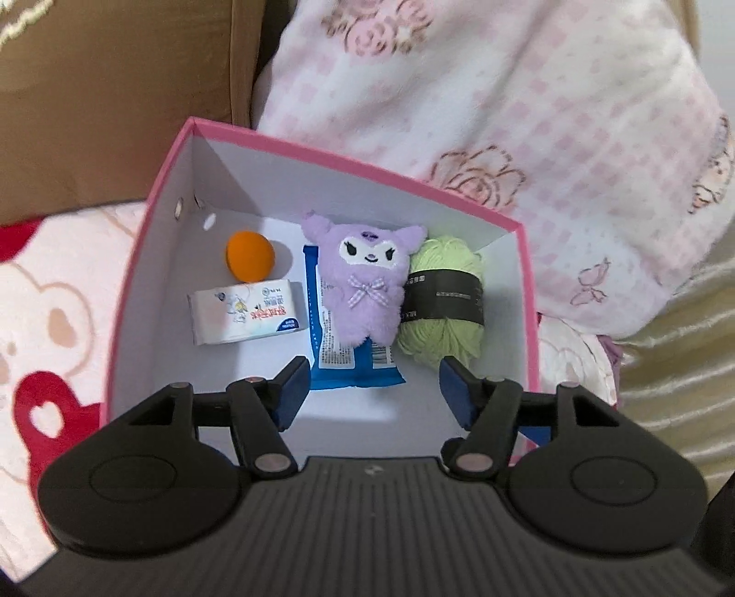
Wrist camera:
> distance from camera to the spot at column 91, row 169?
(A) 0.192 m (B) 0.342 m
(A)
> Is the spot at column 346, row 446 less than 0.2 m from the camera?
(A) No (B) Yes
(A)
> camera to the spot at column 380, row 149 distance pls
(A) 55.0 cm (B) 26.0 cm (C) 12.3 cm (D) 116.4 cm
(B)
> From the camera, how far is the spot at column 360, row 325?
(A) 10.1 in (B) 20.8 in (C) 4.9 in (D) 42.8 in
(A)
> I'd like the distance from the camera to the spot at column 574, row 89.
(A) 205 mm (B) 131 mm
(A)
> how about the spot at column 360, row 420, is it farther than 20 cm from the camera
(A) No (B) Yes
(B)
